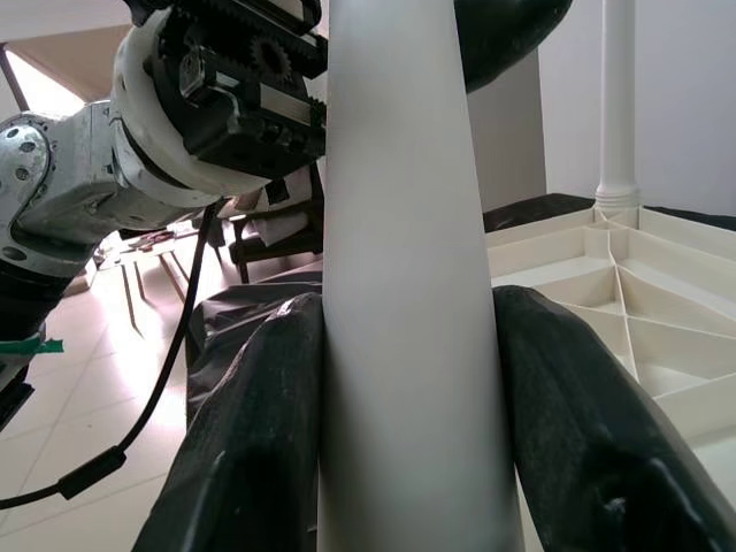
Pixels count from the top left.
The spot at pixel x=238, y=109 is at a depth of 4.6 inches.
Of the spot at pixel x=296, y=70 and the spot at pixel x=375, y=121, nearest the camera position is the spot at pixel x=375, y=121.
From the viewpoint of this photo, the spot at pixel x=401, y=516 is 2.8 inches away.
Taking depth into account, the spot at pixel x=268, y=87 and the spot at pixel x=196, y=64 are 0.7 inches apart.
